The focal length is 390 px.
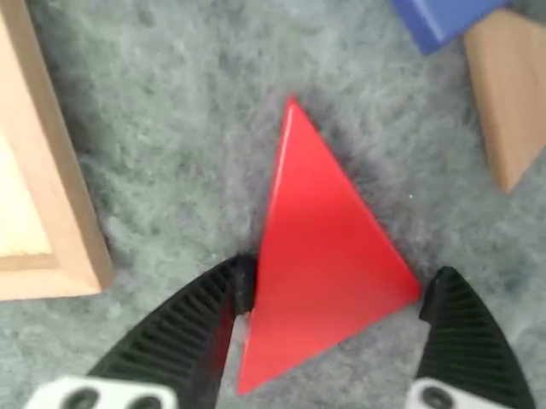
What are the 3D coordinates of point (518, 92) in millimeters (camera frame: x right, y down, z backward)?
(60, -26, -94)

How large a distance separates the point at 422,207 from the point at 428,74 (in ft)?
0.124

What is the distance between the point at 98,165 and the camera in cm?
10.9

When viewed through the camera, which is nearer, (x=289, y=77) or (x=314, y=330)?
(x=289, y=77)

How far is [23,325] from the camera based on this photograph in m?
0.135

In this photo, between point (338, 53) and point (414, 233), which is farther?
point (414, 233)

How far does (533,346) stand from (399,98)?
0.106 meters

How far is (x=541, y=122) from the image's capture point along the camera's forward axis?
0.097 m

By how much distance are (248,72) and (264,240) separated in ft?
0.155

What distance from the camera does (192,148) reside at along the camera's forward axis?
0.348 ft

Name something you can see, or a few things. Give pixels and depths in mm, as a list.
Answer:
- grey mat (171, 69): 97 mm
- wooden tray (51, 170): 98 mm
- red triangle (320, 247): 114 mm

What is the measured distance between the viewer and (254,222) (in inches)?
4.58

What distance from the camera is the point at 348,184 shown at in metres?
0.108

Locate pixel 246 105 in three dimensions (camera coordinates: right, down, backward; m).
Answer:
(-0.006, -0.025, -0.101)

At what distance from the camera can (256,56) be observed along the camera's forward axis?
9.6 cm

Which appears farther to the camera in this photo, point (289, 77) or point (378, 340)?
point (378, 340)

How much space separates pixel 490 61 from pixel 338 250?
62 mm

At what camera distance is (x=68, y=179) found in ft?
0.334
